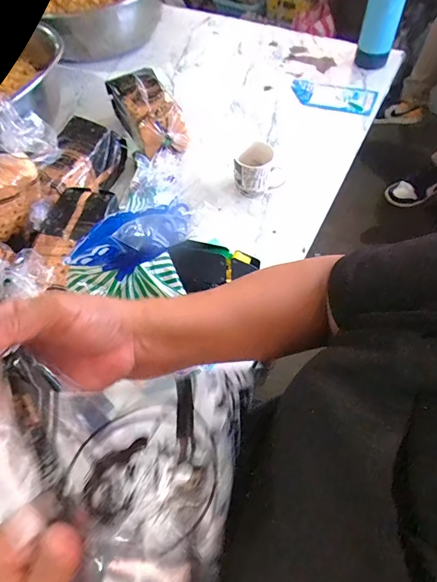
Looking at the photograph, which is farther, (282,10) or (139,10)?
(282,10)

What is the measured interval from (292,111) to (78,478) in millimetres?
1031

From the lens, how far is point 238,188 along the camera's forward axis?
81.4cm

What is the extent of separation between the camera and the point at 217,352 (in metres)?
0.310

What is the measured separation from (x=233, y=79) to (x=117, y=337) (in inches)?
41.18

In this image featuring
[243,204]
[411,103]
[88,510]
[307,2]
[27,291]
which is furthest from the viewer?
[307,2]

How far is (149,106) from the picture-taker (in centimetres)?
81.6

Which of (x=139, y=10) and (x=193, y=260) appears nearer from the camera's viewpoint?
(x=193, y=260)

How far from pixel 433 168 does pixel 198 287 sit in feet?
4.617

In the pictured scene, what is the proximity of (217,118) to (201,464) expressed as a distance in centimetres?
101.4

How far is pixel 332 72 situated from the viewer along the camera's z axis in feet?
3.316

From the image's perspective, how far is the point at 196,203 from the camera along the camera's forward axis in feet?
2.711

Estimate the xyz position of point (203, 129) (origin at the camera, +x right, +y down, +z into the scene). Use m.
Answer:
(-0.043, -0.454, 1.030)

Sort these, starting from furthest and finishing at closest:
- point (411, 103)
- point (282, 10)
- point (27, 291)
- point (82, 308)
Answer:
point (282, 10) > point (411, 103) > point (27, 291) > point (82, 308)

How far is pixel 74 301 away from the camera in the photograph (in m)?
0.235

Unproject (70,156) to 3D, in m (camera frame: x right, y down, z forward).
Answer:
(-0.298, -0.270, 0.738)

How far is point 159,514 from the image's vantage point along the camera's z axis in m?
0.213

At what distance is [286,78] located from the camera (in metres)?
1.031

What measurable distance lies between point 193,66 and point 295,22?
43.12 inches

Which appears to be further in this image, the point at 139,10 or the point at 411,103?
the point at 411,103

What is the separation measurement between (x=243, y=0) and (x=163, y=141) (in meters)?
1.755

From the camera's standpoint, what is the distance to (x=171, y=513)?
0.707ft

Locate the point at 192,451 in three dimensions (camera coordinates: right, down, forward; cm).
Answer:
(-1.6, 10.0, 22.8)
